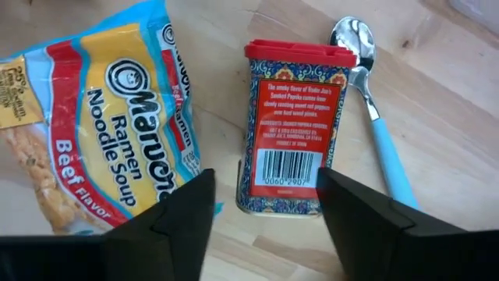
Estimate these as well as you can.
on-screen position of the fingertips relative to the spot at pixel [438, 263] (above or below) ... Above.
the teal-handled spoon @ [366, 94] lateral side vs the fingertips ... Right.
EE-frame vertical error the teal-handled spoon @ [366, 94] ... 25mm up.
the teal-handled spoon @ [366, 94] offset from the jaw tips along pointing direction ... 72mm.
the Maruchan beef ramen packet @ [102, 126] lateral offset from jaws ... 89mm left.
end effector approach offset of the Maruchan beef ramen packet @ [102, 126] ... 34mm.
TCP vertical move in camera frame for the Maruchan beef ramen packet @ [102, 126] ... Up.
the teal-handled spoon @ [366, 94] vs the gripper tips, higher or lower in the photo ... Higher.
